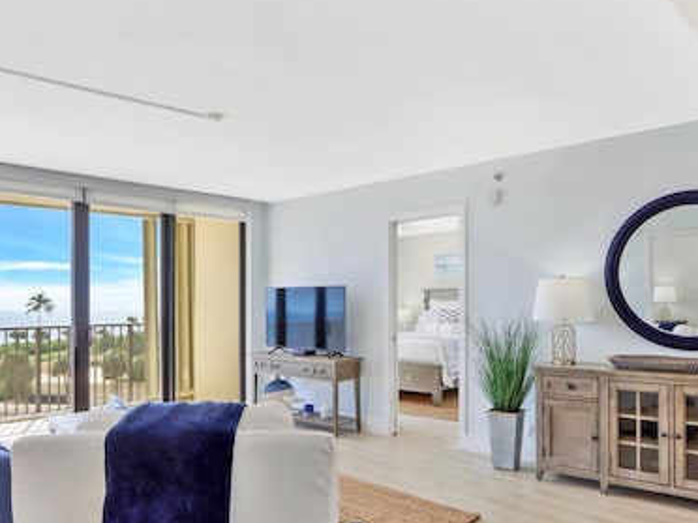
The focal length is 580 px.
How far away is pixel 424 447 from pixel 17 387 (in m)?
3.94

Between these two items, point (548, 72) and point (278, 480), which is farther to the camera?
point (548, 72)

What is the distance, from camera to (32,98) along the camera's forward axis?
3.26 meters

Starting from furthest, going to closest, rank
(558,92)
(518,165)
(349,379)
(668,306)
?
(349,379), (518,165), (668,306), (558,92)

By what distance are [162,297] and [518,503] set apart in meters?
3.94

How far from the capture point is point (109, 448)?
1.57 m

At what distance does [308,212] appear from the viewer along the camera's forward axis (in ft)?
20.3

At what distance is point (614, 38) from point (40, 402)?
578cm

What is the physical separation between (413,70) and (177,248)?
4.23 metres

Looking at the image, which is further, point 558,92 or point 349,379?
point 349,379

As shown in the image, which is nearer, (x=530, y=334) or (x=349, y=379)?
(x=530, y=334)

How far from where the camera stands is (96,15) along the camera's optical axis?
2.34 metres

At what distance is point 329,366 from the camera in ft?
17.3

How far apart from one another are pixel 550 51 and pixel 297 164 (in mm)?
2578

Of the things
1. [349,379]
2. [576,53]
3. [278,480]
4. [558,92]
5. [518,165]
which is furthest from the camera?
[349,379]

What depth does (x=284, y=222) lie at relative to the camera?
649 centimetres

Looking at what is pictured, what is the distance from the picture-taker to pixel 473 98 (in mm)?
3251

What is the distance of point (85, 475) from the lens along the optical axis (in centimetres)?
155

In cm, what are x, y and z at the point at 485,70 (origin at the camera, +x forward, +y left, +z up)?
(285, -66, 92)

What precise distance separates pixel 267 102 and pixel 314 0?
3.86ft

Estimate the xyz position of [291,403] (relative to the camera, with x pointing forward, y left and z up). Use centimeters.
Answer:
(578, 57, -145)

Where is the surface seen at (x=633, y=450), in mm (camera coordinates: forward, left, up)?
(3498, -1769, -1181)

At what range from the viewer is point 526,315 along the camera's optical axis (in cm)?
438
